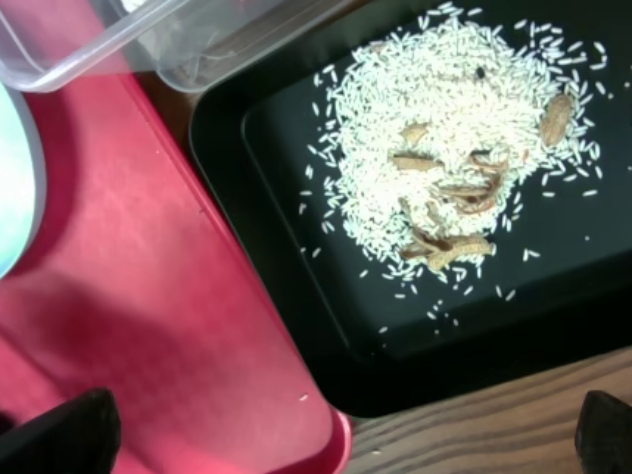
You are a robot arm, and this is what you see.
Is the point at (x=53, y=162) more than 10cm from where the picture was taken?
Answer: Yes
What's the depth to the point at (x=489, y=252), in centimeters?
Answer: 24.7cm
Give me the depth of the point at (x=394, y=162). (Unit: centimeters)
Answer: 24.3cm
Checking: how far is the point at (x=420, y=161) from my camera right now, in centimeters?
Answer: 23.8cm
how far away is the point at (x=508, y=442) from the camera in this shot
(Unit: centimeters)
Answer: 27.7cm
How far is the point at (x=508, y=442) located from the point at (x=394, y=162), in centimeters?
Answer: 18.1cm
